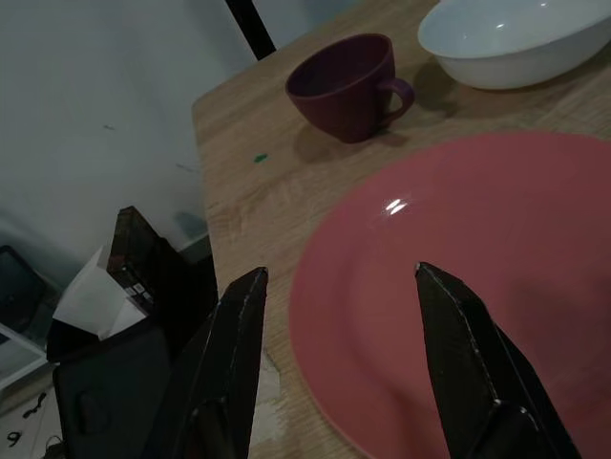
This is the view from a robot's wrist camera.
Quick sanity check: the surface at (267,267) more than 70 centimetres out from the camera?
no

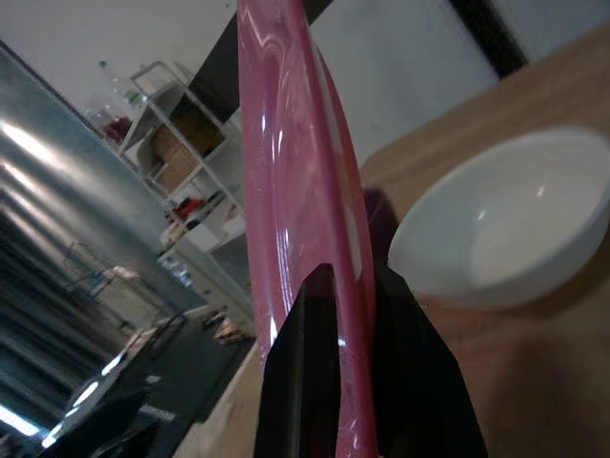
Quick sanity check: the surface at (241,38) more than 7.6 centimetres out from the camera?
yes

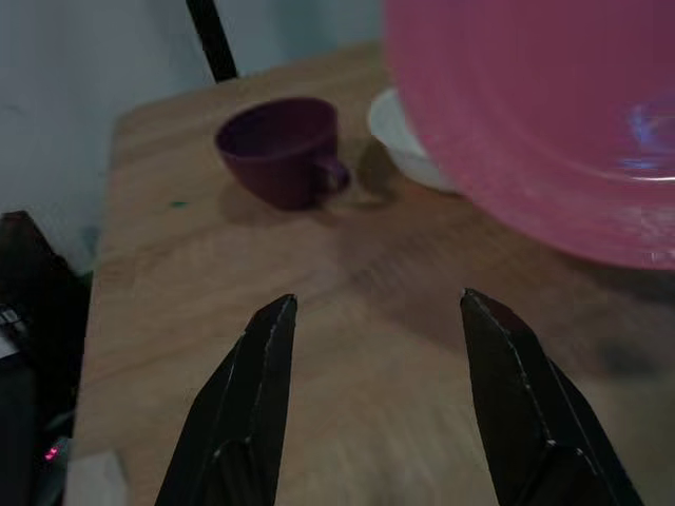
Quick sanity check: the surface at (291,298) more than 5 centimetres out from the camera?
yes

